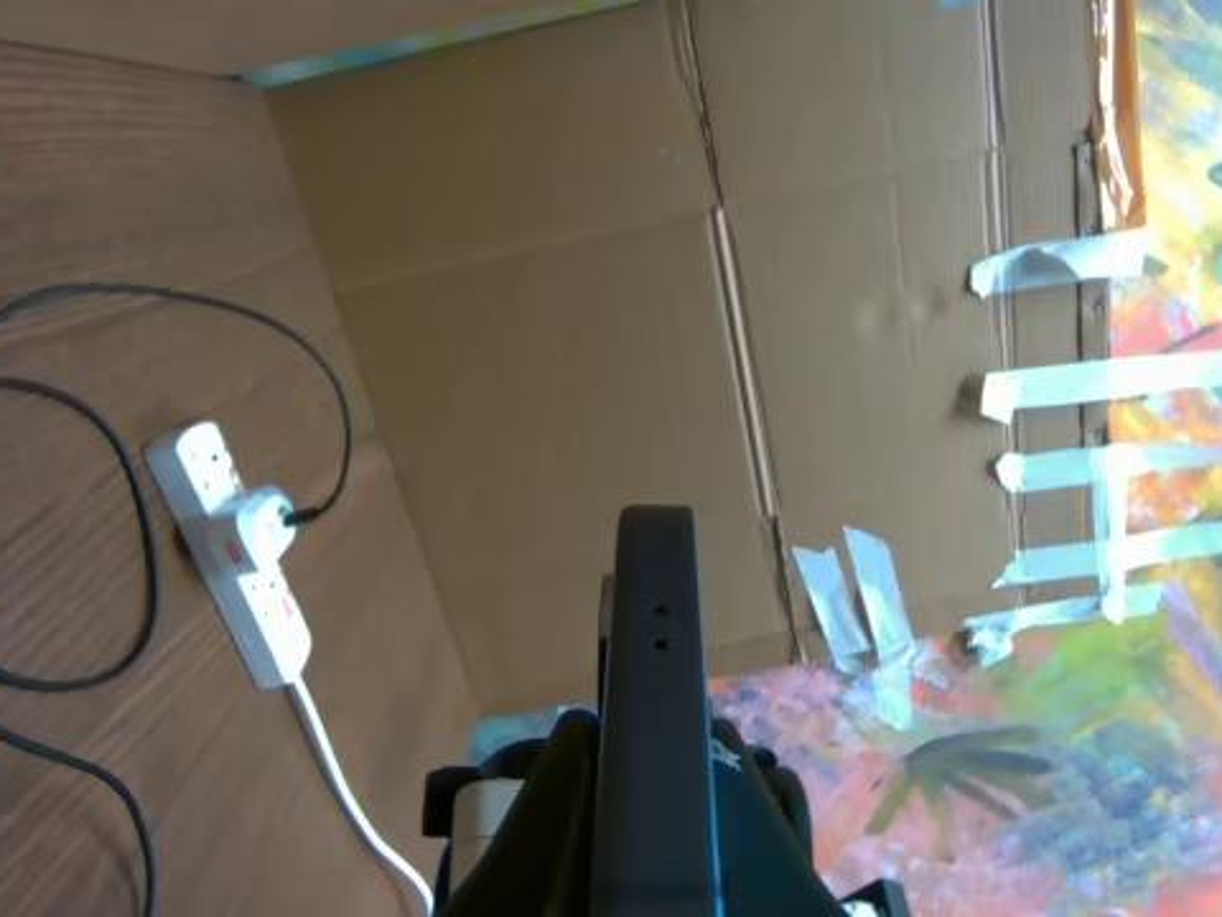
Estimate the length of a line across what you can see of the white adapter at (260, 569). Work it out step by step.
Actual size ≈ 20.2 cm
Edges: (192, 427), (304, 661)
Size in pixels = √((304 − 192)² + (661 − 427)²) = 259 px
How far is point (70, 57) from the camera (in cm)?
56.3
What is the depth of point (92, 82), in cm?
58.2
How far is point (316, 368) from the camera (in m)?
0.844
